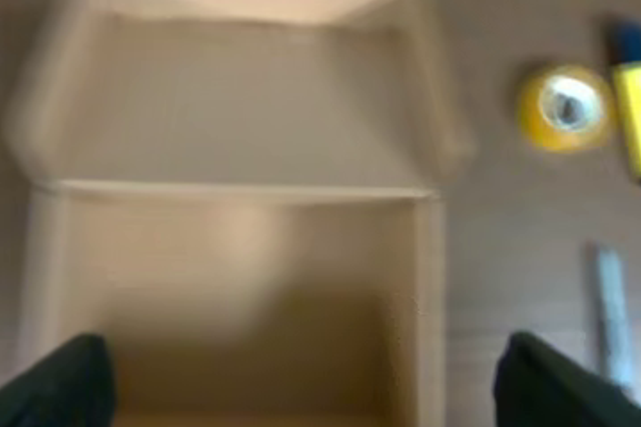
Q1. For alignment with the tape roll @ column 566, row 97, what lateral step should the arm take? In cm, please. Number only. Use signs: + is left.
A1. -17.0

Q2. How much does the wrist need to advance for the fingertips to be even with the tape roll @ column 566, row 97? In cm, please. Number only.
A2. 30.1

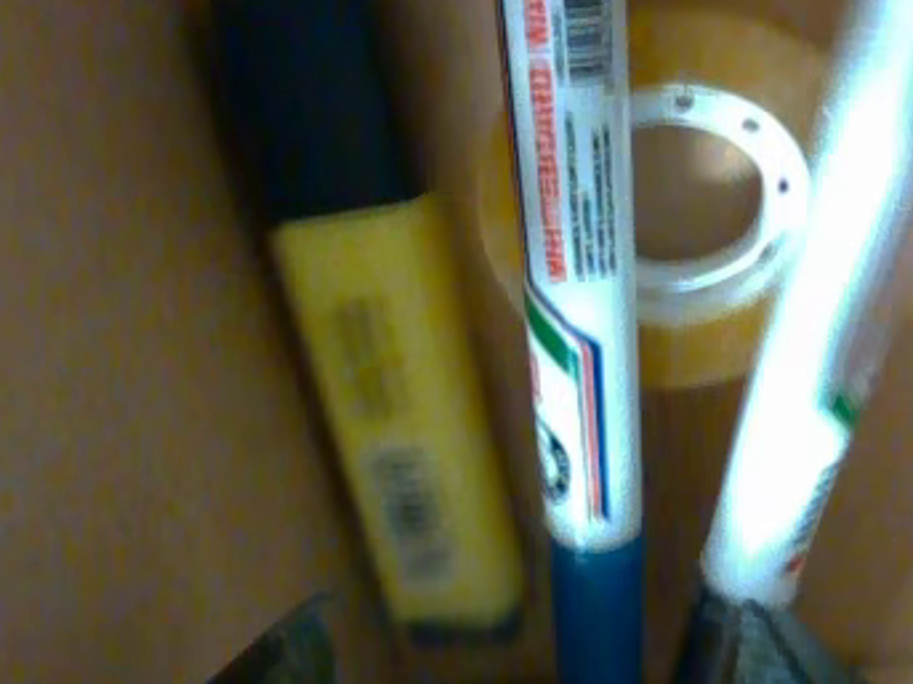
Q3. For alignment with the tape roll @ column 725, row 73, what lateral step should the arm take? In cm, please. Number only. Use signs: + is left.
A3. -2.7

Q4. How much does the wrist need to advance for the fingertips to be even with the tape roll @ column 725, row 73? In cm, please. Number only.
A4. 6.0

